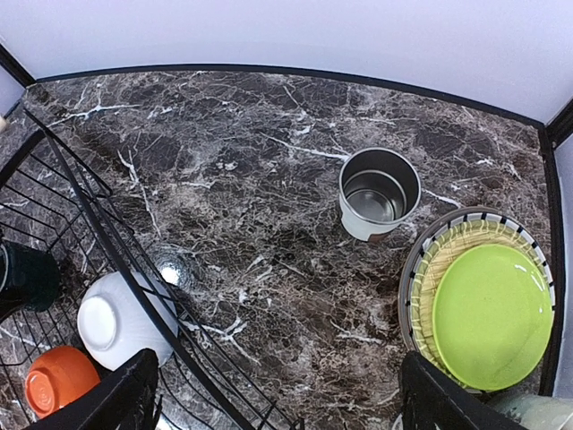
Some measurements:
Operator: Turning the camera which way, left or right, would fail to move the bowl at (116, 329) toward the centre of the frame?
Robot: right
Operator: To slide the bowl at (116, 329) to the horizontal centre of the photo, which way should it move, right or left?
Robot: right
Operator: Splitting the photo into two halves along a vertical line through the gripper, is the cup at (379, 181) found in the left or right part?
Robot: right
